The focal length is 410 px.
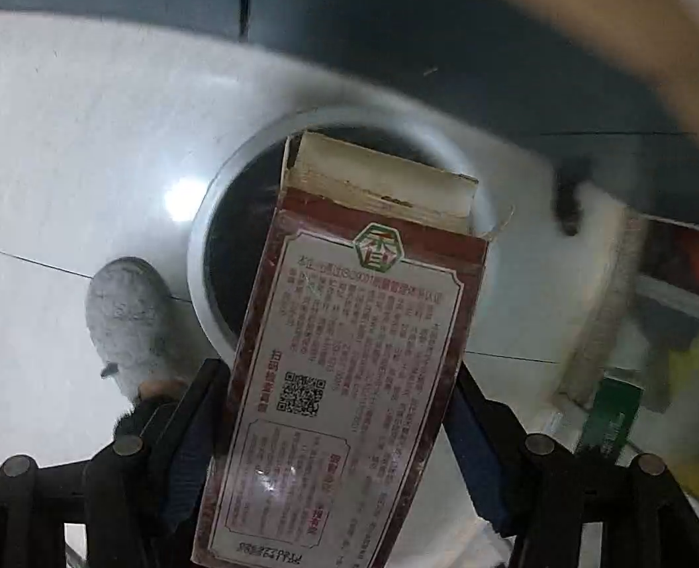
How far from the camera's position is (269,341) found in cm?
9.7

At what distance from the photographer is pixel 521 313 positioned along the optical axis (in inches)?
27.43

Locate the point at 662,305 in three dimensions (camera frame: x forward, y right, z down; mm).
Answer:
(632, 623, 54)

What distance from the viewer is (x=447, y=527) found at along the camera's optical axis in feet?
2.706

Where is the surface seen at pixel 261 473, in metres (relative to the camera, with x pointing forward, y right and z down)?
(0.097, -0.022, 0.050)

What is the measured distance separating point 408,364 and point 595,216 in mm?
758

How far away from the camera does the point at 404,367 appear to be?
0.101 meters

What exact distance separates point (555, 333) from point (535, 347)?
54mm

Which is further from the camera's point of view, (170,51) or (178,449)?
(170,51)

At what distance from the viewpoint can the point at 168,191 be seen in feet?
1.566

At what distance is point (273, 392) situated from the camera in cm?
9.8

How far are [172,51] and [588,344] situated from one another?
0.914m

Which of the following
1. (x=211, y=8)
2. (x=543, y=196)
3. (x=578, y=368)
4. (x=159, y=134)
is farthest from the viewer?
(x=578, y=368)

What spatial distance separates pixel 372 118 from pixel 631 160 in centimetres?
29.1

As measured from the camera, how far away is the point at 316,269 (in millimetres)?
99

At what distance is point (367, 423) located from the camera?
10.0cm

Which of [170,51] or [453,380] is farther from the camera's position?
[170,51]

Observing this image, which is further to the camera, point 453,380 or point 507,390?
point 507,390

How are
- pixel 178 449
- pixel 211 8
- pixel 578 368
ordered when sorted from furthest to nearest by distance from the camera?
pixel 578 368
pixel 211 8
pixel 178 449

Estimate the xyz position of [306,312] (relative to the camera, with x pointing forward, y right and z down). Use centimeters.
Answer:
(9.8, -1.0, 0.7)

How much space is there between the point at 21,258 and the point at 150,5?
0.394 m

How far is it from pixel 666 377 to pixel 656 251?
10.13 inches

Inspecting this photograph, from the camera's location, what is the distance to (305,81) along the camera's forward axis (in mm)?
477
